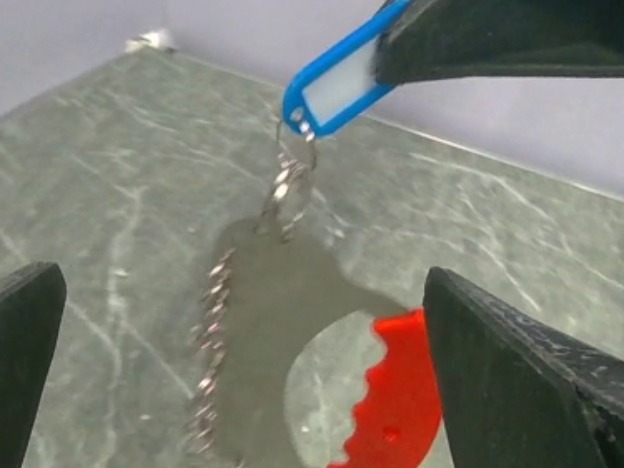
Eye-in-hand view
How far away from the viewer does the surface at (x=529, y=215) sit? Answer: 63.8cm.
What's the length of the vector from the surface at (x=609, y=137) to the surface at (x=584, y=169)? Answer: 4.6cm.
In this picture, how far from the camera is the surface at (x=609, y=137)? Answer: 69.6cm.
